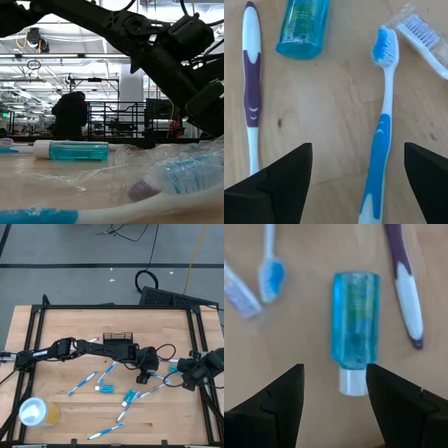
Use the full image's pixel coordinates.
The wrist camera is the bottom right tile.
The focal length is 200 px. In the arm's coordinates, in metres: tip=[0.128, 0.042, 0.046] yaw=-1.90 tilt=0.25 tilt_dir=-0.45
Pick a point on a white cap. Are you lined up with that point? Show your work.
White cap: pixel (353, 383)
Spot straight below the gripper: (327, 352)
Error right in the image ~ 0.017 m
Error up in the image ~ -0.019 m
Image right, in the arm's axes = (cos(yaw), sin(yaw)) = (cos(-1.90), sin(-1.90)) = (-0.323, -0.946)
Image up, in the arm's axes = (-sin(yaw), cos(yaw)) = (0.946, -0.323)
Move = error right * image right + error up * image up = 0.017 * (-0.323, -0.946) + (-0.019) * (0.946, -0.323) = (-0.023, -0.010) m
New position = tip + move = (0.128, 0.042) + (-0.023, -0.010) = (0.105, 0.032) m
Length of the move = sqrt((-0.023)**2 + (-0.010)**2) = 0.025 m
Lined up (within 0.02 m)? 0.025 >= 0.02, so no
